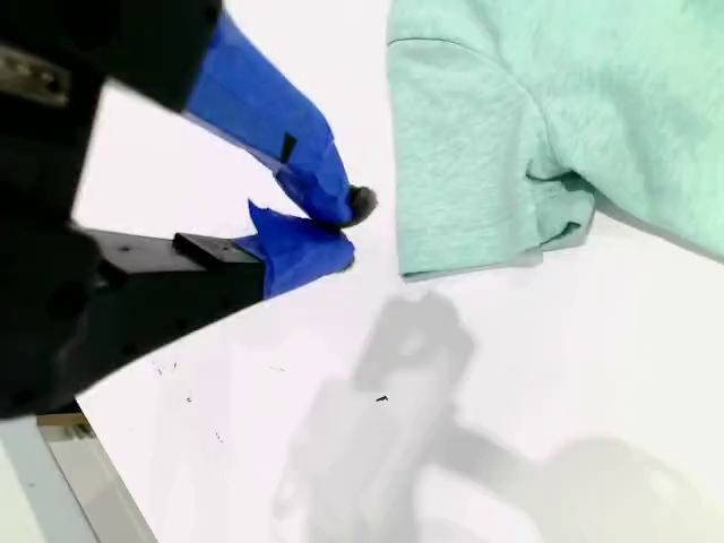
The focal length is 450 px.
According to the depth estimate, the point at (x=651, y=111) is 13 cm from the camera.
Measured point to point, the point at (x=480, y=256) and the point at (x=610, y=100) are 6 cm apart.
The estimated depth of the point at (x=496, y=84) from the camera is 15 cm.
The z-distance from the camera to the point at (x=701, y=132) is 12 cm.
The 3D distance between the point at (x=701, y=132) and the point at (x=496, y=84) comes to 6 cm.
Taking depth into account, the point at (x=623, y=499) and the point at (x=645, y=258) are 7 cm apart.
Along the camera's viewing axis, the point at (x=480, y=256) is 15 cm out.
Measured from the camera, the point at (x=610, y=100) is 13 cm away.
